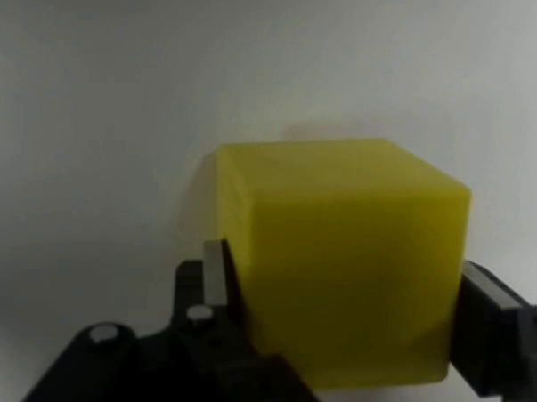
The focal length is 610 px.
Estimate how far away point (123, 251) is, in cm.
19.1
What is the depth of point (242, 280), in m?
0.142
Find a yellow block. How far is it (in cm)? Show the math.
Position in the image: (342, 213)
Opposite edges: (236, 267), (461, 260)
Apparent size = sqrt((461 - 236)^2 + (267 - 260)^2) = 225 px
Real size ≈ 5.2 cm
Depth = focal length * real size / apparent size = 610 * 5.2 / 225 = 14.1 cm
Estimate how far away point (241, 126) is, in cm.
18.3
